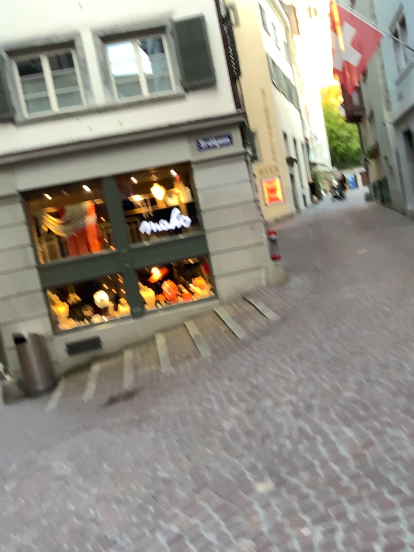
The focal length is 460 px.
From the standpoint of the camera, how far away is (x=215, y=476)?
3.13m

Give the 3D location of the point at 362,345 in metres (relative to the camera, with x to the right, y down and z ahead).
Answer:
(1.67, 0.80, 4.93)

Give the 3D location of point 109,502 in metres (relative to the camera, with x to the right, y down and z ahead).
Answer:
(-0.67, 1.63, 3.25)

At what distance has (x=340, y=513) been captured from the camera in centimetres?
235

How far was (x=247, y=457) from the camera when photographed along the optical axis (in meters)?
3.28

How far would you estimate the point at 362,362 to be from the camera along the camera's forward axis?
4453 millimetres

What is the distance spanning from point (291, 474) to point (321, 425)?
0.65 meters

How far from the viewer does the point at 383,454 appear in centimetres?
275

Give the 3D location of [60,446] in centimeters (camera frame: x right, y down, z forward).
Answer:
(-149, 181, 474)

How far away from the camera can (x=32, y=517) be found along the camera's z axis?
11.2 feet

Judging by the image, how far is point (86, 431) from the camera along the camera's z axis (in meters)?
4.97

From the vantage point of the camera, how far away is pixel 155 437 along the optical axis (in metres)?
4.25

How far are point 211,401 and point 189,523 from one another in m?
2.13

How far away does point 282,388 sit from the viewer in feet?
14.6
